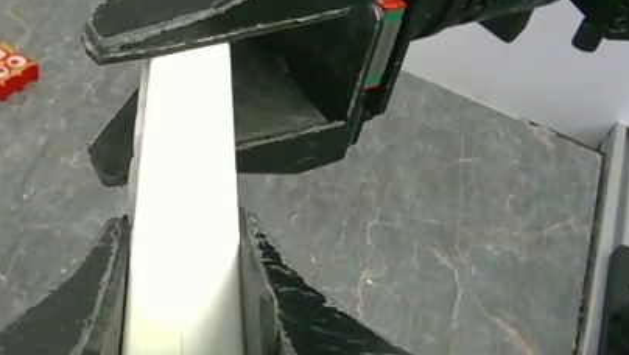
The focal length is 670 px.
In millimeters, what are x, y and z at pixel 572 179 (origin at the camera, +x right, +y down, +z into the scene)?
(244, 1, 702)

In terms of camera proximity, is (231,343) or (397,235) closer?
(231,343)

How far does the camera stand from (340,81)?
208mm

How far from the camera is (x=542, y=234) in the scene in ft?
2.068

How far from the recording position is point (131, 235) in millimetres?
119

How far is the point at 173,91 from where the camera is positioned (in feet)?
0.475

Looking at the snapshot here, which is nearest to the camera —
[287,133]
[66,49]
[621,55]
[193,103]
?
[193,103]

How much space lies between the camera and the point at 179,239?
117mm

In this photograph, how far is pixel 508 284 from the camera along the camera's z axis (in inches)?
22.67

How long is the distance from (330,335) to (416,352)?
17.03 inches

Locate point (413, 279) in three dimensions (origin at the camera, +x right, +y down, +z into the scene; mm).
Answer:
(74, 79, 550)

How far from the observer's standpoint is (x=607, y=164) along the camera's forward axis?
0.731m

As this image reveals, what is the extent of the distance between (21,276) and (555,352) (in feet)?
1.290

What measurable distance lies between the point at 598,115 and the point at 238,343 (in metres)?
0.759

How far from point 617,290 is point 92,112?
1.512ft

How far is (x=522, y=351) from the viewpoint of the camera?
530 millimetres

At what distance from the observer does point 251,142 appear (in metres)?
0.194

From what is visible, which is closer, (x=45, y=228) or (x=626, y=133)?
(x=45, y=228)

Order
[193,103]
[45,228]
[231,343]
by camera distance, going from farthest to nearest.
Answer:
1. [45,228]
2. [193,103]
3. [231,343]

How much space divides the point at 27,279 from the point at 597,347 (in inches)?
16.58

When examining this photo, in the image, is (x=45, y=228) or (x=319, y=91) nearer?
(x=319, y=91)

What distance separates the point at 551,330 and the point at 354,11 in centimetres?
42.7

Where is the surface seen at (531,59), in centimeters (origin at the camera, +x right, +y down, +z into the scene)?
(23.1, -12.9, 77.4)
